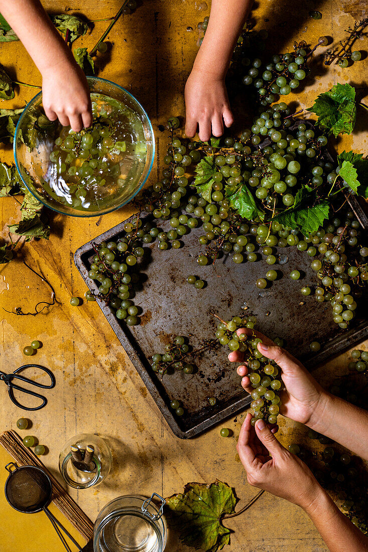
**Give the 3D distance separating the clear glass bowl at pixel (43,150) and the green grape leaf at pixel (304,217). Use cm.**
39.8 cm

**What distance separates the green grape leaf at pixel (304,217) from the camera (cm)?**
About 77.4 cm from the camera.

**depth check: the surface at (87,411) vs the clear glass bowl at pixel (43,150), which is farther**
The surface at (87,411) is further away.

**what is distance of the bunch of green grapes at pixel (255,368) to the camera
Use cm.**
73.7 cm or so.

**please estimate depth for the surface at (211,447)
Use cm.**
Roughly 83.5 cm.

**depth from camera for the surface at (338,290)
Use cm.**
Looks like 79.0 cm.

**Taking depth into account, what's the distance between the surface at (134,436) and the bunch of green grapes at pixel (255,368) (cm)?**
approx 25.0 cm

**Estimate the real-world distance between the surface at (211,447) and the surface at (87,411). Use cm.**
I'd say 21.3 cm.

